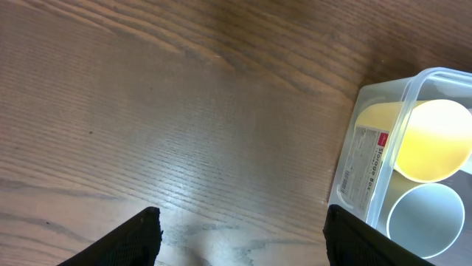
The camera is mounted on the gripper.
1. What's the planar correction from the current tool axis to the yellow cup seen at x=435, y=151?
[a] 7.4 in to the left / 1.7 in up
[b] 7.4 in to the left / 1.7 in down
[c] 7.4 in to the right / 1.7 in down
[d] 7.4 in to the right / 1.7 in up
c
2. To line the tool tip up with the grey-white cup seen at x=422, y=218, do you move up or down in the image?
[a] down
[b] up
a
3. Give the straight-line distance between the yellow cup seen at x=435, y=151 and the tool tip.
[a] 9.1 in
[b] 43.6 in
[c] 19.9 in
a
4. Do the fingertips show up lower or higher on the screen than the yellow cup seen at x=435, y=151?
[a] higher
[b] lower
b
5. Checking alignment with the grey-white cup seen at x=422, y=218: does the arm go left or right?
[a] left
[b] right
b
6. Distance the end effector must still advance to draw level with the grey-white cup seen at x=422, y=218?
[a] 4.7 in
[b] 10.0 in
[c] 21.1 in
a
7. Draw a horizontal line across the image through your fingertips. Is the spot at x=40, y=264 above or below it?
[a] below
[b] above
a
